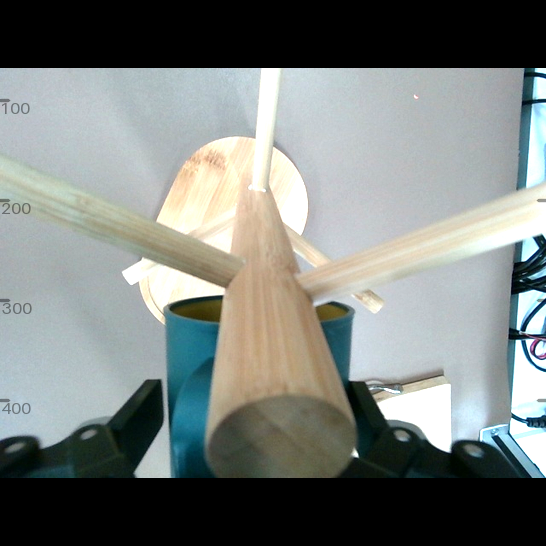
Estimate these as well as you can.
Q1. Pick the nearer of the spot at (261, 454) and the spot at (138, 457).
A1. The spot at (261, 454).

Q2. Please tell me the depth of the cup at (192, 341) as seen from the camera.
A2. 10.6 centimetres.

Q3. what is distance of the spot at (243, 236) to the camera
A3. 12.0 centimetres.

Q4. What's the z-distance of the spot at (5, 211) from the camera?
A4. 30.8 centimetres.

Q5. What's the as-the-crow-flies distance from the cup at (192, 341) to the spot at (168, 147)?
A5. 24.5 centimetres.

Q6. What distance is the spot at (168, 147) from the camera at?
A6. 29.7 centimetres.

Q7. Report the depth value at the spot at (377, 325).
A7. 39.5 centimetres.

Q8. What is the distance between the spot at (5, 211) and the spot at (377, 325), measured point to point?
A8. 40.3 centimetres.

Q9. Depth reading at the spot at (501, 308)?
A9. 39.9 centimetres.

